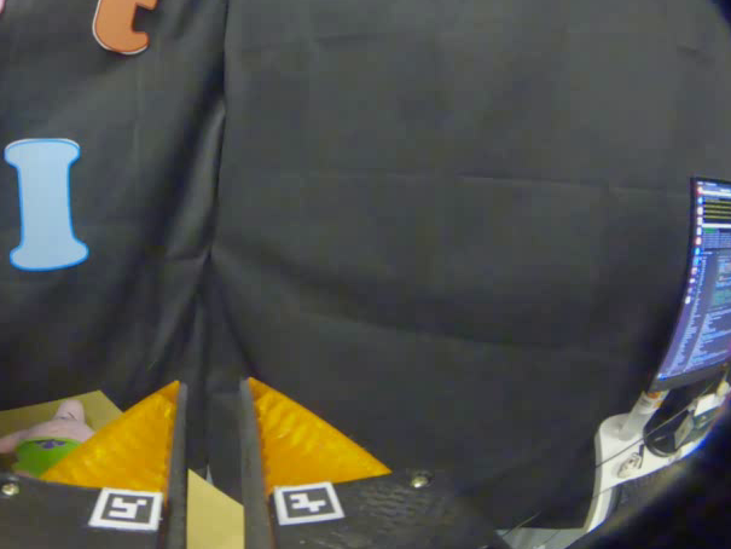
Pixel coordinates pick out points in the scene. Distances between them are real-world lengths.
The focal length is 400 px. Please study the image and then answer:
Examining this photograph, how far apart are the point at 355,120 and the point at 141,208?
0.540 metres

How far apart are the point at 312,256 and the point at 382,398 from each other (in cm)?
38.3

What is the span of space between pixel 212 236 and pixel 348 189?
1.357 ft

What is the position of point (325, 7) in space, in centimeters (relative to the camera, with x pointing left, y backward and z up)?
(2.5, -75.5, 73.2)

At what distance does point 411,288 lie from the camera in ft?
2.502

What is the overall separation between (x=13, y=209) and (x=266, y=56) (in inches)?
29.75

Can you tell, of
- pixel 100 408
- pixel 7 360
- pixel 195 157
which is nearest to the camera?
pixel 7 360

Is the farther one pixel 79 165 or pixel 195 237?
pixel 195 237

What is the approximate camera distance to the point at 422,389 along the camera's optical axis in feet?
2.552

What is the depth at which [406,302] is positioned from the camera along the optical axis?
771 millimetres

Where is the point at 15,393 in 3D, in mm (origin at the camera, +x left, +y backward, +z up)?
(695, -540, -337)

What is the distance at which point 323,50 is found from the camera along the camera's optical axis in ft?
2.546

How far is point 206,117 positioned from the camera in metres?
0.875

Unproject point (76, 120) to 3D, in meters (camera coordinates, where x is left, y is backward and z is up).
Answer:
(0.575, -0.572, 0.366)

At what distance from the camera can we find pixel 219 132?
906 mm

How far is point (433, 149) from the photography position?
71.9 cm

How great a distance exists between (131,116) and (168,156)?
0.147 m

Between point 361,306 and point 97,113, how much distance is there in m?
0.749

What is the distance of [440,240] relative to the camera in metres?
0.733

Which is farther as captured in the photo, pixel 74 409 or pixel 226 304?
pixel 226 304

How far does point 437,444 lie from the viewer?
775 millimetres

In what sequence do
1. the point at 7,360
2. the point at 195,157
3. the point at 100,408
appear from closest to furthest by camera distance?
1. the point at 7,360
2. the point at 100,408
3. the point at 195,157
